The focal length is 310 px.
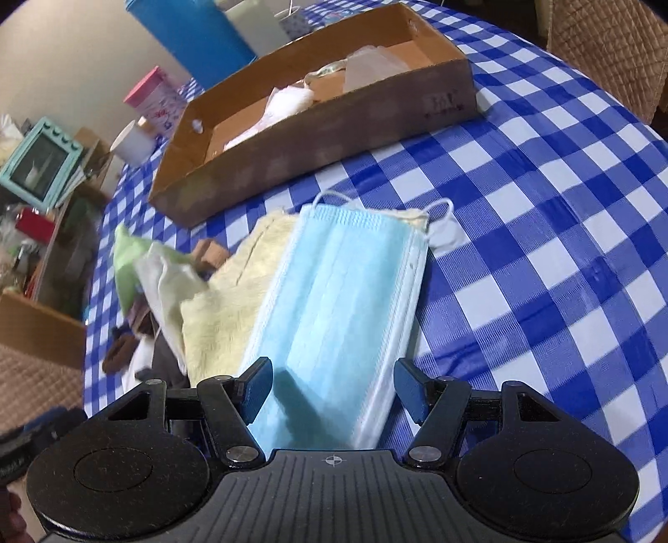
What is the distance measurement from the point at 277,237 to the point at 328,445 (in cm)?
14.6

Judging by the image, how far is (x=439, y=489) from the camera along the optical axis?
0.150ft

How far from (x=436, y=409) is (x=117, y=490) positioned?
77 mm

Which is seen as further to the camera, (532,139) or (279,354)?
(532,139)

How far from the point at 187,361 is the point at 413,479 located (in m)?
0.187

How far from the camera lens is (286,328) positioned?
17.9 cm

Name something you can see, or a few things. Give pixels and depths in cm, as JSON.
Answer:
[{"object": "blue face mask", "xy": [342, 301], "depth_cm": 17.5}, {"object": "pale yellow cloth", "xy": [225, 309], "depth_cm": 19.6}]

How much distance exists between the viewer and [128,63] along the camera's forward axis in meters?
0.796

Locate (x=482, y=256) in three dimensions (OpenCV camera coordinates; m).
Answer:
(0.098, -0.022, 0.187)

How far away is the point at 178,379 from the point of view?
7.78 inches

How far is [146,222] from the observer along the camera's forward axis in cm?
41.2

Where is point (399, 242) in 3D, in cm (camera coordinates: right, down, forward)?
(4.0, -2.9, 18.4)

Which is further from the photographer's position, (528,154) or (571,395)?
(528,154)

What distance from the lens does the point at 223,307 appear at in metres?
0.196

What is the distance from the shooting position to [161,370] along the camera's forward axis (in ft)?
0.644

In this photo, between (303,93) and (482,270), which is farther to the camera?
(303,93)

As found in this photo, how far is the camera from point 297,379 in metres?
0.166

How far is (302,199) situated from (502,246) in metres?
0.173
